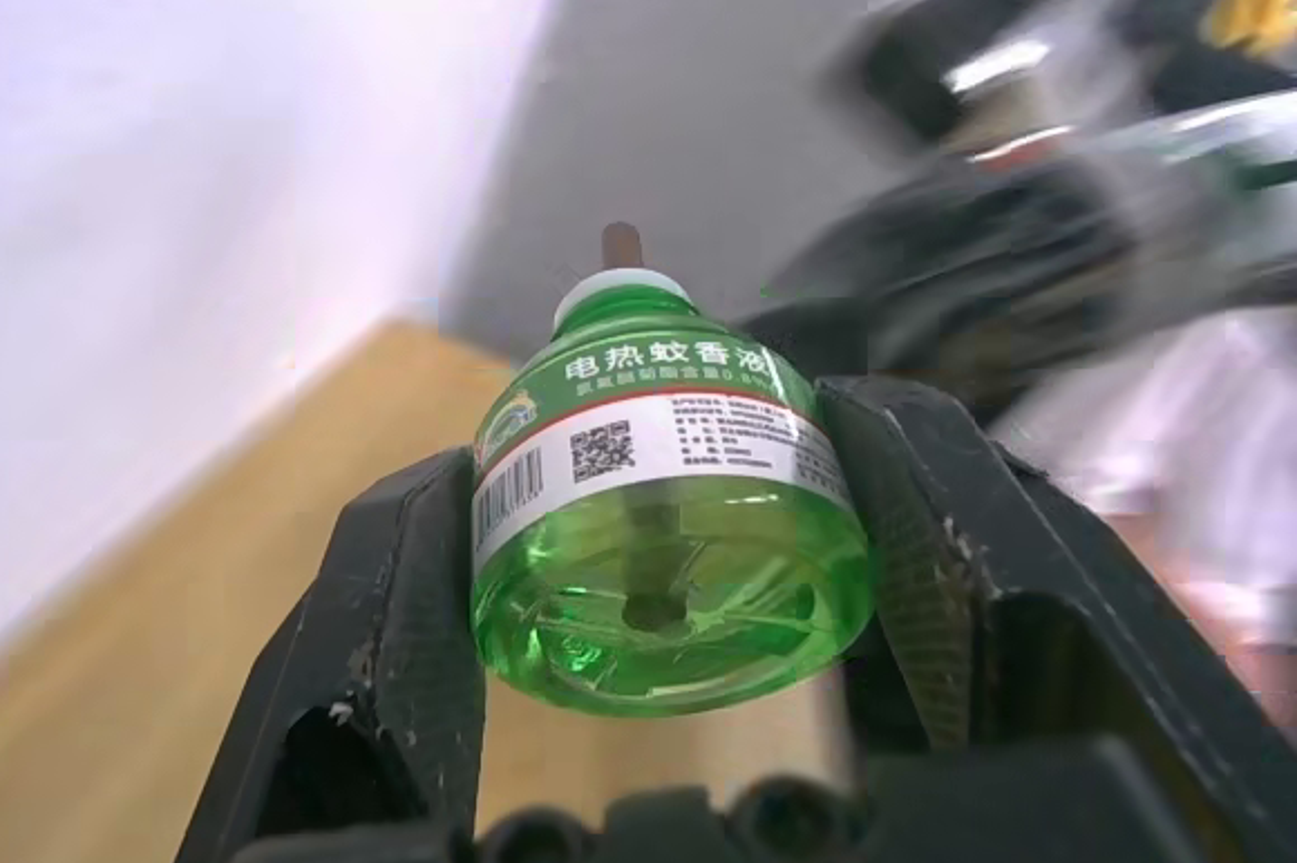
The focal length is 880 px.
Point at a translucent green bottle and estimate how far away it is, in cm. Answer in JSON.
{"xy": [674, 562], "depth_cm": 8.4}
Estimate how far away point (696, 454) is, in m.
0.081
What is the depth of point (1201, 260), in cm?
20.3
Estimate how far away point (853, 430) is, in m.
0.088
